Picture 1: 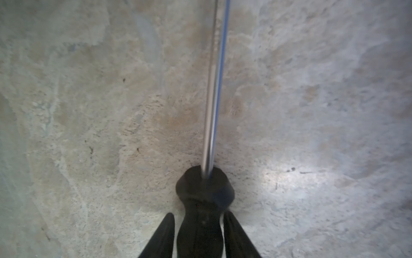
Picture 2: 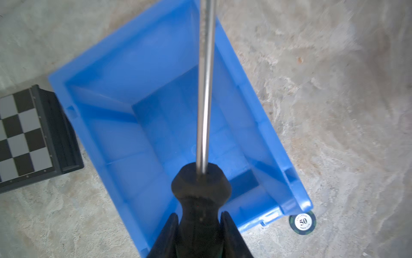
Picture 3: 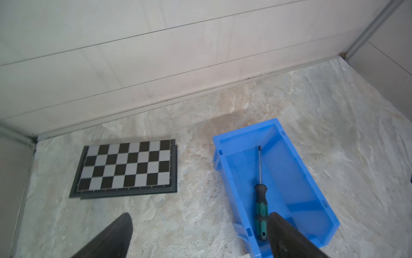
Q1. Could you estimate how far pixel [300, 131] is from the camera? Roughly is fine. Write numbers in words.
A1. forty-two centimetres

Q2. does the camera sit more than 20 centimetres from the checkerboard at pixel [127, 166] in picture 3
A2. yes

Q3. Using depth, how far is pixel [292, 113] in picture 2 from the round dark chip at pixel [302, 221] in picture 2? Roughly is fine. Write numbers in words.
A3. sixteen centimetres

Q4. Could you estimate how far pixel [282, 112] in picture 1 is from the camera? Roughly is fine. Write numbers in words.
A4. seven centimetres

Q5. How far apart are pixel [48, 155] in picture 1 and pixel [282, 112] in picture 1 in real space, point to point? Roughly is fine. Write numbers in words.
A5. fifteen centimetres

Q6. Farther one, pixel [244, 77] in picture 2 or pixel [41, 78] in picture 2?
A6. pixel [41, 78] in picture 2

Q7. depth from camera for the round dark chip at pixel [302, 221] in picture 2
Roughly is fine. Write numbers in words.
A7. twenty-three centimetres

